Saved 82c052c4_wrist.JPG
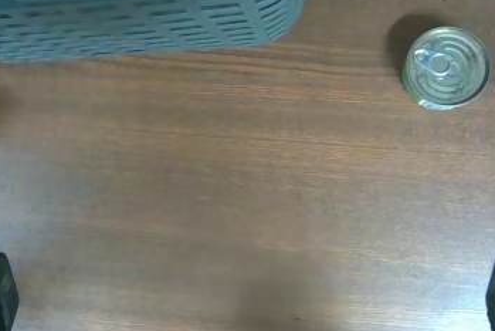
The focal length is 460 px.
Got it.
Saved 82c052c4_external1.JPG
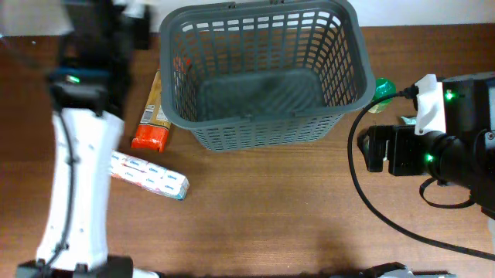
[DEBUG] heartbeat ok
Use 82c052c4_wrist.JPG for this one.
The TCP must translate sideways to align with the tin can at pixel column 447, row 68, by 18 centimetres to the right.
